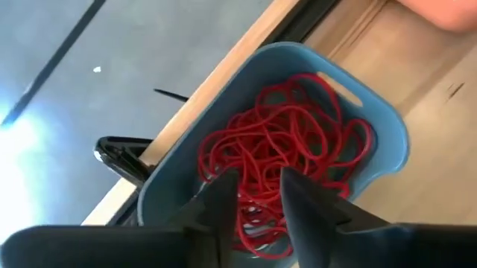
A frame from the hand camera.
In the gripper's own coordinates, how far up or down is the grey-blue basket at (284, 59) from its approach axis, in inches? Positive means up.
+1.9

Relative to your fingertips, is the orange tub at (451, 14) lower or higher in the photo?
higher

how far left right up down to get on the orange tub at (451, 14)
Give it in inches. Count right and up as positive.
[+4.9, +3.0]

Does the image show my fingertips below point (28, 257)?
no

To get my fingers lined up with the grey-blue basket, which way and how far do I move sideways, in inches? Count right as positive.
+0.7

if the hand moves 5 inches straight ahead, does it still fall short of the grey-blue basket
no

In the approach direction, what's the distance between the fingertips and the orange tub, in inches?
2.9

